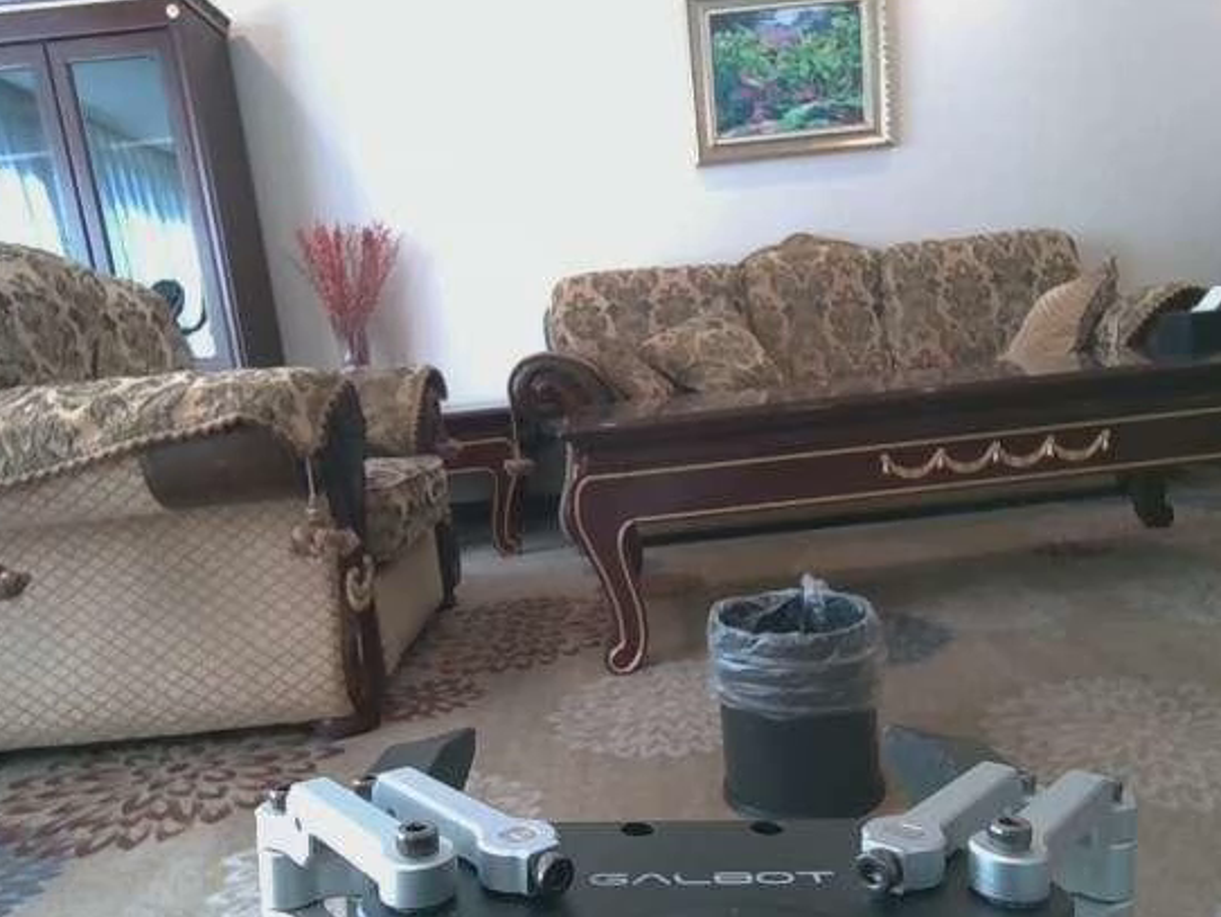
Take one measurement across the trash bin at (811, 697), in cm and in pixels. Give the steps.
Real size ≈ 20.4 cm
Endpoints: (719, 700), (876, 695)
Apparent size = sqrt((876 - 719)^2 + (700 - 695)^2) = 157 px
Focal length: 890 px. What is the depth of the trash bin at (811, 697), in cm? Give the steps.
Depth = focal length * real size / apparent size = 890 * 20.4 / 157 = 115.6 cm
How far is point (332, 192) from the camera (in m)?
3.578
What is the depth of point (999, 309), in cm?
336.0
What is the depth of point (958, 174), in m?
3.611
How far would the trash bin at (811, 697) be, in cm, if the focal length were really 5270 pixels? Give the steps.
Depth = focal length * real size / apparent size = 5270 * 20.4 / 157 = 684.8 cm
